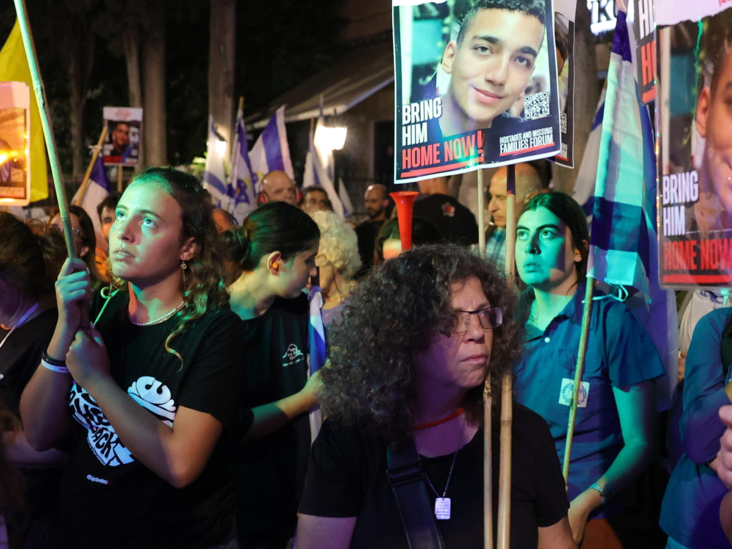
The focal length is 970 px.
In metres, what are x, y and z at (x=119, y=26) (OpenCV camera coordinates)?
(-4.52, -4.58, 18.78)

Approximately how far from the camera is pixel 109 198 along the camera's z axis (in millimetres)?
6683

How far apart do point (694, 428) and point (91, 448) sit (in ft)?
5.86

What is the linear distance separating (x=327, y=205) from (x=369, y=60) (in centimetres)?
1185

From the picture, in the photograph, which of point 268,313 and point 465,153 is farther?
point 268,313

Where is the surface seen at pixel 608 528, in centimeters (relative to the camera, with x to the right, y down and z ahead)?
(88, 92, 345)

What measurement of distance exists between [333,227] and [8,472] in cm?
397

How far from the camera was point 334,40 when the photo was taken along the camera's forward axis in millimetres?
22528

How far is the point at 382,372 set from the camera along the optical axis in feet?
7.92

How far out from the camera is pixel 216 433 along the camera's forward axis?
2856 mm

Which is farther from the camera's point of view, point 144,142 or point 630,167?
point 144,142

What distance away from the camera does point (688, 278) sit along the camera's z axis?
184cm

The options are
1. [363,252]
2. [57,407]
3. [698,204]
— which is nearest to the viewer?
[698,204]

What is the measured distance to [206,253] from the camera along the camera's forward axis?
3175 millimetres

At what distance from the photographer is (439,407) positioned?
249 cm

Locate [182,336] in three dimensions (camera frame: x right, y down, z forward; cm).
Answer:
(-54, 19, 297)

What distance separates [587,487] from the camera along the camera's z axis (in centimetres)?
345

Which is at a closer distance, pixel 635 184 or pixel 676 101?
pixel 676 101

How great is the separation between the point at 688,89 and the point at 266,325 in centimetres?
261

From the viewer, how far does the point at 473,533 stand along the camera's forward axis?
2351 mm

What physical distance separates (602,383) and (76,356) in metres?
1.84

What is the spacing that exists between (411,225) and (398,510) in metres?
2.66

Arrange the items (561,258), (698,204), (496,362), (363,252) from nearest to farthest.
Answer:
(698,204) < (496,362) < (561,258) < (363,252)
